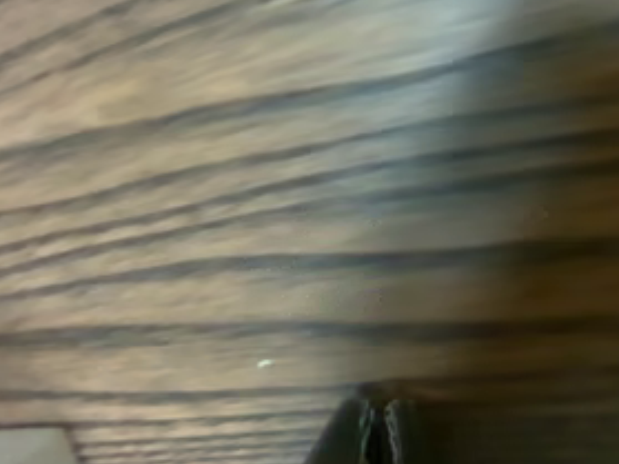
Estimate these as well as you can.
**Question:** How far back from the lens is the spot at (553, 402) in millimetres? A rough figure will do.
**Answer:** 89 mm

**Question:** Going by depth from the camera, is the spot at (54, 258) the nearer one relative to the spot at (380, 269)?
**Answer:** No

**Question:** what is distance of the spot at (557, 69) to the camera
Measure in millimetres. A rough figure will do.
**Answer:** 80 mm

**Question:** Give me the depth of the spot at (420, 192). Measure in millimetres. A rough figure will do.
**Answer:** 91 mm

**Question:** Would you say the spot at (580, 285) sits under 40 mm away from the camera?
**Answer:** No

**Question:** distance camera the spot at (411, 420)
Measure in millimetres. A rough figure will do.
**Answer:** 85 mm

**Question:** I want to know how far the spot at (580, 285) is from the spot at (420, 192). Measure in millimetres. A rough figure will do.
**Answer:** 23 mm

